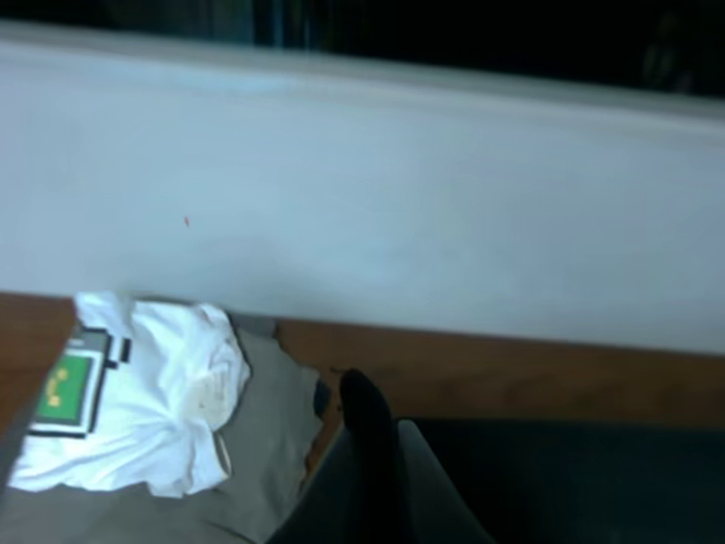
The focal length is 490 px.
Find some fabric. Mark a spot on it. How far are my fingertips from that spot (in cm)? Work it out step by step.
Where the fingertips would meet: pixel (373, 446), depth ~ 9.5 cm
Fabric: pixel (148, 375), depth ~ 51.1 cm
Forward = object depth - fingertip depth = 51.1 - 9.5 = 41.6 cm
Right of the fingertips ~ -24.0 cm
Down from the fingertips ~ 7.4 cm
Distance = sqrt(forward**2 + right**2 + down**2) = sqrt(41.6**2 + (-24.0)**2 + 7.4**2) = 48.6 cm
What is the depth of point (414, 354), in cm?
73.0
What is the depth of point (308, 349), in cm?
71.5
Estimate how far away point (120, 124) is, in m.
0.550
